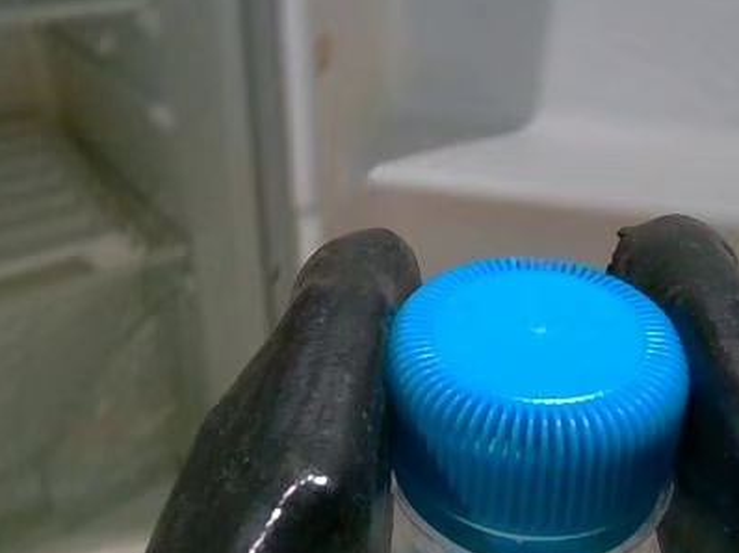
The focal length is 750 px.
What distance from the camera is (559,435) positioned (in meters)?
0.063

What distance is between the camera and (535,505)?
6.7 cm

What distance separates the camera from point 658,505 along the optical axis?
7.2 centimetres

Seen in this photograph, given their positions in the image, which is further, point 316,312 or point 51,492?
point 51,492

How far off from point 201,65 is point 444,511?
1.397ft

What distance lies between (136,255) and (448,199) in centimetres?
29.1

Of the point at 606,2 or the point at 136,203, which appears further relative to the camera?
the point at 136,203

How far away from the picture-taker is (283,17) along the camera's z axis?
28.8 cm

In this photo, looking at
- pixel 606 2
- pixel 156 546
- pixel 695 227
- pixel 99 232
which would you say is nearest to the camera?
pixel 156 546

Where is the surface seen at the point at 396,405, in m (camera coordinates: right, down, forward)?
(0.003, 0.012, 0.072)

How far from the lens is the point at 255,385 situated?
69mm

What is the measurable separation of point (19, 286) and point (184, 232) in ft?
0.370

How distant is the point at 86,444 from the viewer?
0.614 meters

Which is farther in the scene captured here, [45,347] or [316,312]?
[45,347]

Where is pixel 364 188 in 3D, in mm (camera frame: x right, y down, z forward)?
(-2, -40, 338)

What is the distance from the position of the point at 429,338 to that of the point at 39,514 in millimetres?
633

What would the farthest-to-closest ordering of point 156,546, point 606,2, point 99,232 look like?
1. point 99,232
2. point 606,2
3. point 156,546

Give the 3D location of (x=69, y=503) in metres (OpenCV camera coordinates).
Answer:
(-0.234, 0.177, 0.634)

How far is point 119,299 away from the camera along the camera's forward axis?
556 millimetres

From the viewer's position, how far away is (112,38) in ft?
1.794

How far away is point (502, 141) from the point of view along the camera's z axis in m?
0.342

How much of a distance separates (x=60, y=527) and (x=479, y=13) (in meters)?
0.526

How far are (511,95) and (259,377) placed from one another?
0.312m
